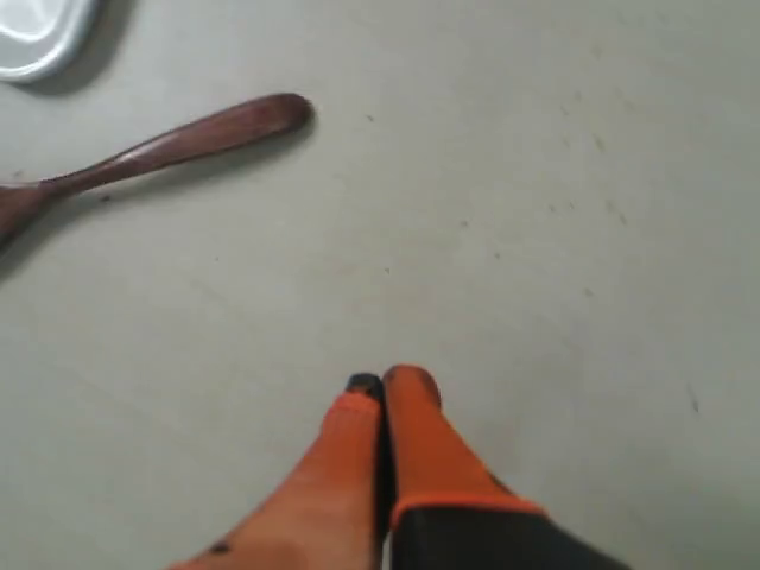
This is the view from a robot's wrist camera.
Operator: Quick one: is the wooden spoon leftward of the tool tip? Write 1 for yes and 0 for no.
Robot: 1
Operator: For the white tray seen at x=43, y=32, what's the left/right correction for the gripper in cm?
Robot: 13.2 left
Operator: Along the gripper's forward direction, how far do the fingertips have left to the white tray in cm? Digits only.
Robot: 15.0
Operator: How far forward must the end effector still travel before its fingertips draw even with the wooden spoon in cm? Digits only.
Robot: 11.5
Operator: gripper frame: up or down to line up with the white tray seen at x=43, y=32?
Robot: up
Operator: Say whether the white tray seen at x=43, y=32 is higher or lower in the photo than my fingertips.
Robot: higher
